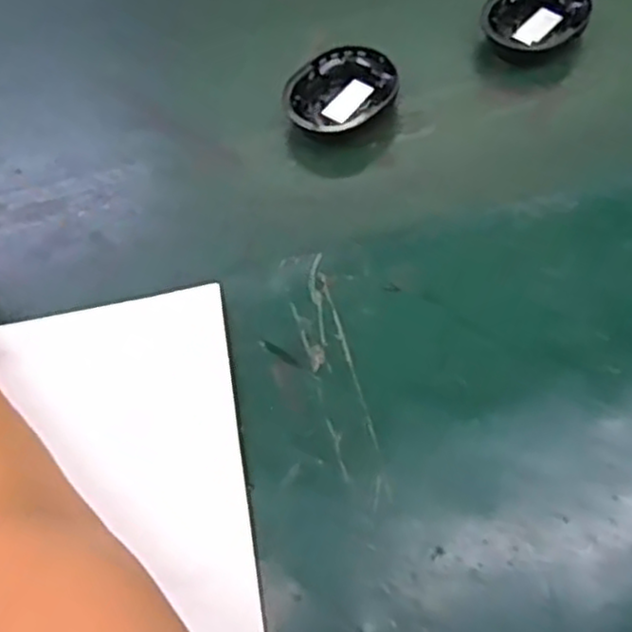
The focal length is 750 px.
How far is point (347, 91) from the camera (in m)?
0.559
